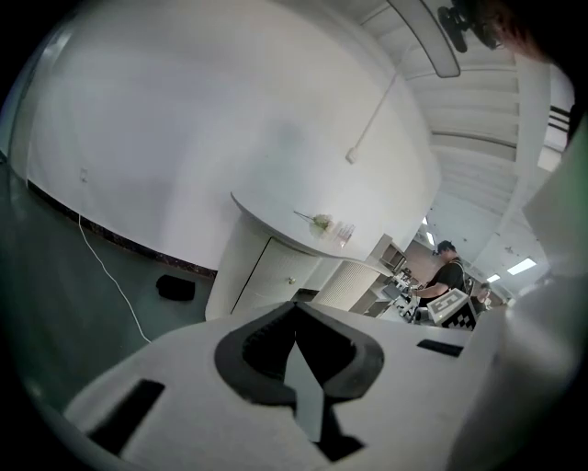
**Roughly how much farther back than the spot at pixel x=190, y=312 is the spot at pixel x=327, y=264?**
roughly 69.4 cm

**Which is farther out, the spot at pixel x=254, y=292 or the spot at pixel x=405, y=223?**
the spot at pixel x=405, y=223

**Quick one: depth of the spot at pixel x=347, y=132?**
roughly 81.8 cm

**Say the depth of the spot at pixel x=198, y=154.**
roughly 61.0 cm

**Estimate how far from the lens the spot at pixel x=369, y=288 is.**
roughly 135.7 cm

**Give the 3D distance separating the spot at pixel x=190, y=312 and the spot at pixel x=405, y=223.**
roughly 234.0 cm

